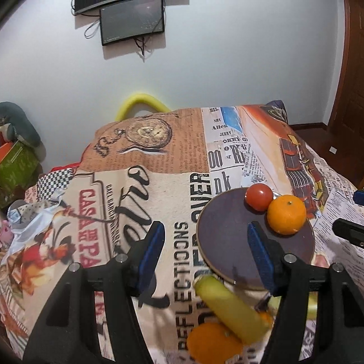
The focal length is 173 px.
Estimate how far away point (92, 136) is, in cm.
105.1
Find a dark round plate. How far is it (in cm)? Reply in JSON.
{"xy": [229, 224], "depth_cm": 27.0}
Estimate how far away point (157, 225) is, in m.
0.11
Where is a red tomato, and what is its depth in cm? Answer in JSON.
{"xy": [258, 197], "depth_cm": 27.4}
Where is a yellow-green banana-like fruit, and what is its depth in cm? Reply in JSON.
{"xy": [232, 308], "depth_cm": 14.7}
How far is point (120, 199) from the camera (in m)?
0.28
